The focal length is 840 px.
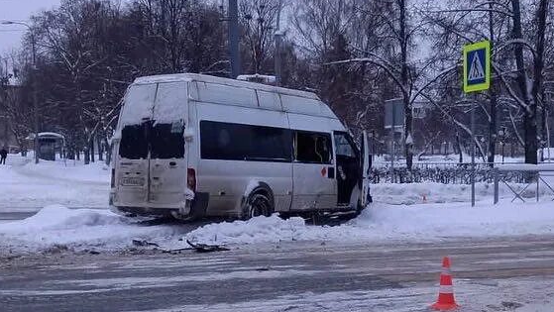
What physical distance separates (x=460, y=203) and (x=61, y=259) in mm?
11910

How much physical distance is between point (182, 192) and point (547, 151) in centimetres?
5861

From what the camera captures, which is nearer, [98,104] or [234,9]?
[234,9]

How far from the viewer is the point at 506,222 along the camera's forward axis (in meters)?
18.9

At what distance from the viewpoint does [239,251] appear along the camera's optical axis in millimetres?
14166

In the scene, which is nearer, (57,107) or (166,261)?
(166,261)

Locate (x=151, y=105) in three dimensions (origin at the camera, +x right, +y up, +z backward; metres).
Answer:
(-2.38, 0.96, -15.87)

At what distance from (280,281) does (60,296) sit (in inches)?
108

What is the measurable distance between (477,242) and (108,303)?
8923mm

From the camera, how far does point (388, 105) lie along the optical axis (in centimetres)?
2228

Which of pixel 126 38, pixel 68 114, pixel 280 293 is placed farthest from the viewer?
pixel 68 114

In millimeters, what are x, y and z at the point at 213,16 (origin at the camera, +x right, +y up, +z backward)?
(-3275, 7209, -43205)

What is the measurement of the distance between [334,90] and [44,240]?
1265 inches

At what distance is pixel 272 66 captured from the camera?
51.5m

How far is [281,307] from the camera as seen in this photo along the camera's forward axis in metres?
9.02

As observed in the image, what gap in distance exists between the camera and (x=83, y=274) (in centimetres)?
1153

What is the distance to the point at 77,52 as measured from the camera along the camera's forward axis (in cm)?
5123

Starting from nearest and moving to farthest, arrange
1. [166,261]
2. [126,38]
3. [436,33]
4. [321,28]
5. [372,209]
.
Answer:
[166,261], [372,209], [436,33], [126,38], [321,28]

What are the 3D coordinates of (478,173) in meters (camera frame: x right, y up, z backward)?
(6.67, -0.59, -27.99)

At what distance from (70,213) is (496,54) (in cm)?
2525

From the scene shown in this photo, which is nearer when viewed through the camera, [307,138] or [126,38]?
[307,138]

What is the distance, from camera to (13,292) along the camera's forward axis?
9990mm

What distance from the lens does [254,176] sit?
54.4 feet
